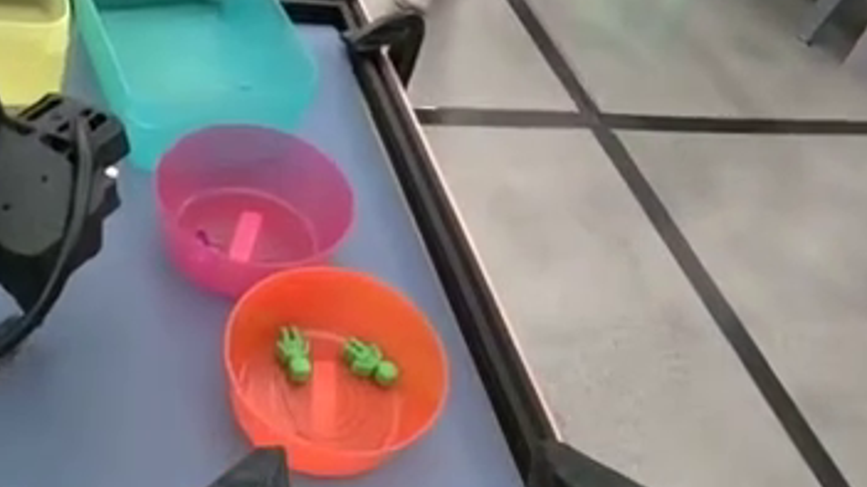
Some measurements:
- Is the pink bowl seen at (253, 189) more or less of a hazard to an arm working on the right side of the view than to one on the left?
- Less
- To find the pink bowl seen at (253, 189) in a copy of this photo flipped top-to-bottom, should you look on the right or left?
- Left
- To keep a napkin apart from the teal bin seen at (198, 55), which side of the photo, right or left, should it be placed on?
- Right
